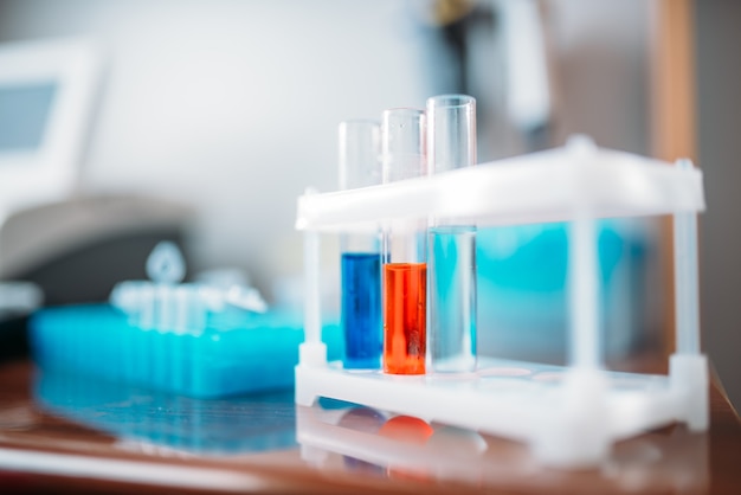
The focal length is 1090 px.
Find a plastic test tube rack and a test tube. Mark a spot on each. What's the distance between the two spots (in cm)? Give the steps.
Plastic test tube rack: at (506, 385), depth ≈ 47.0 cm
Test tube: at (452, 239), depth ≈ 49.7 cm
Gap across the image ≈ 6.7 cm
Depth gap = 49.7 - 47.0 = 2.7 cm
Total distance = √(gap across the image² + depth gap²) = √(6.7² + 2.7²) = 7.2 cm
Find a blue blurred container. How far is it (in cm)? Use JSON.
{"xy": [175, 354], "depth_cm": 58.8}
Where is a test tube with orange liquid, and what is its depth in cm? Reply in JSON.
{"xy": [405, 248], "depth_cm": 52.9}
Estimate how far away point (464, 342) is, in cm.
49.7
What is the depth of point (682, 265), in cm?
47.6
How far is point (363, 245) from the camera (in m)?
0.564
